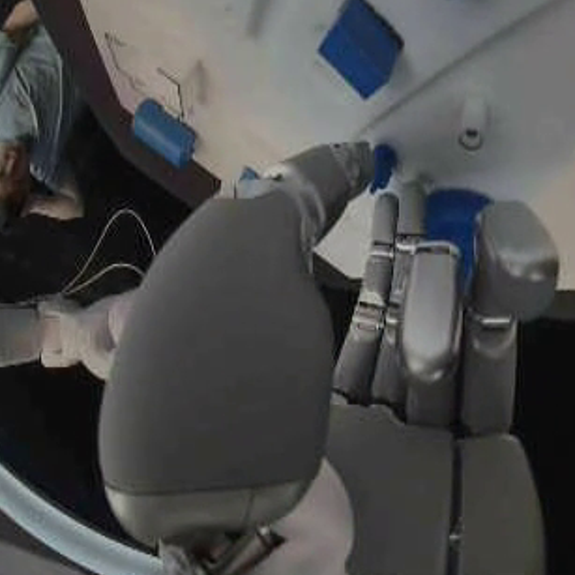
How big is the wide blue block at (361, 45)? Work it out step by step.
True span ≈ 2.0 cm
Opposite edges: (336, 20), (389, 73)
Span in the image = √((389 - 336)² + (73 - 20)²) = 75 px
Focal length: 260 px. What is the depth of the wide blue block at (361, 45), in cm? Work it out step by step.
Depth = focal length × true span / span in the image = 260 × 2.0 / 75 = 6.9 cm
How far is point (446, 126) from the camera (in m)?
0.10
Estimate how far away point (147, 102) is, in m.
0.20
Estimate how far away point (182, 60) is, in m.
0.13
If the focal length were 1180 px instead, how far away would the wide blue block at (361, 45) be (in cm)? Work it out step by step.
Depth = focal length × true span / span in the image = 1180 × 2.0 / 75 = 31.5 cm
